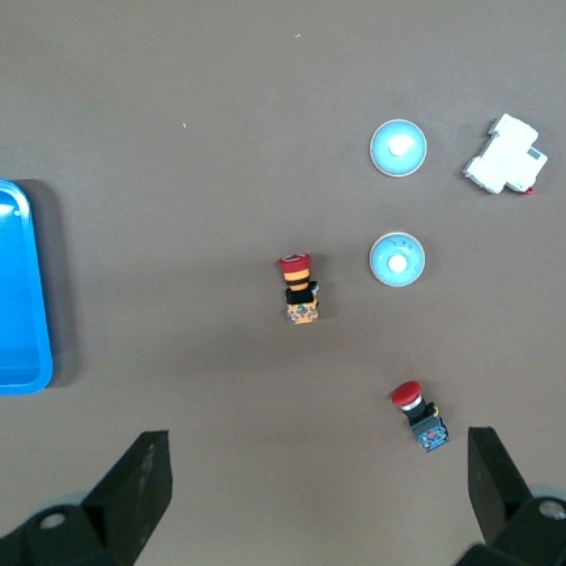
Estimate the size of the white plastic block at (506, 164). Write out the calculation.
Physical span ≈ 8.1 cm
Edge pixels: (489, 192), (531, 127)
Apparent span = √((531 - 489)² + (192 - 127)²) = 77 px
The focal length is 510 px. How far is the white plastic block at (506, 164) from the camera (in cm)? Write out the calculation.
Depth = focal length × physical span / apparent span = 510 × 8.1 / 77 = 53.6 cm
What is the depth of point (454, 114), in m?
0.572
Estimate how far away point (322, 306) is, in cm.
61.4
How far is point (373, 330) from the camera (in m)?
0.614
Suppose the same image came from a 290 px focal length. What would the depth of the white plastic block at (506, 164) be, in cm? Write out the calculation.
Depth = focal length × physical span / apparent span = 290 × 8.1 / 77 = 30.5 cm
